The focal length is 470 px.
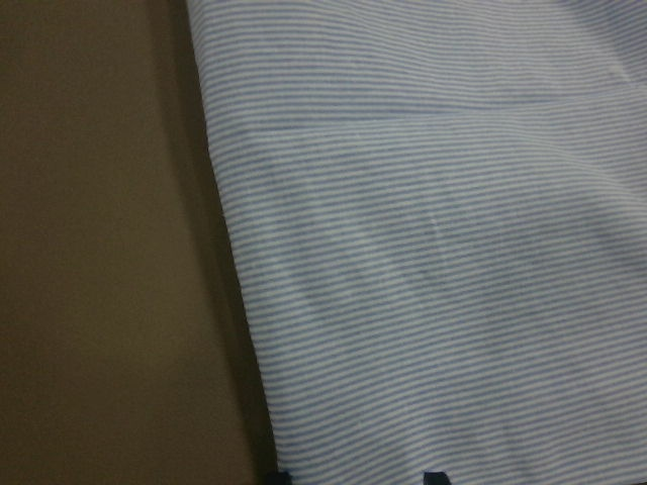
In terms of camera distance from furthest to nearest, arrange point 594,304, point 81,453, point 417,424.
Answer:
point 594,304 → point 417,424 → point 81,453

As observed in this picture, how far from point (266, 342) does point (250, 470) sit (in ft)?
0.134

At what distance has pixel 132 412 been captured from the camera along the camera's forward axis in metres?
0.139

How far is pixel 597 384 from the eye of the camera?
0.171 metres

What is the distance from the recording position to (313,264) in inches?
5.91

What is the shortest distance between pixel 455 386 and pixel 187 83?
14.2 centimetres

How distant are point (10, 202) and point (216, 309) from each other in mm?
68

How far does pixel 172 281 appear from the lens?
0.496 feet

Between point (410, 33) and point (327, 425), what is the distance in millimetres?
153

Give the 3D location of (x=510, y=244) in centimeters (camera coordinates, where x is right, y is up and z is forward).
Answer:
(6.9, 0.0, 17.4)

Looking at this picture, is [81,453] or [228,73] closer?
[81,453]

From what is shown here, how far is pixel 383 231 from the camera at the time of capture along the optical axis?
161mm

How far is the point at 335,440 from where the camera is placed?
144 mm

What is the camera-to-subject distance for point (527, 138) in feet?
0.624

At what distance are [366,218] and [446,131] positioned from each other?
2.01 inches

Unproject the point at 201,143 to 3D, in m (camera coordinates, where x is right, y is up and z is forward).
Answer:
(-0.043, 0.036, 0.166)

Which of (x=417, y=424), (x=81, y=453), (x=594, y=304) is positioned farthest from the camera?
(x=594, y=304)

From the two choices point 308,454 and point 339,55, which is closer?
point 308,454

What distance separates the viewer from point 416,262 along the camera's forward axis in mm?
163

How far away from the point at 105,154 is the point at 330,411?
0.356ft

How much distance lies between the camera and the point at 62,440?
130 millimetres

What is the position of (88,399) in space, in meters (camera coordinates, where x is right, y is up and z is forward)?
(-0.068, -0.044, 0.135)
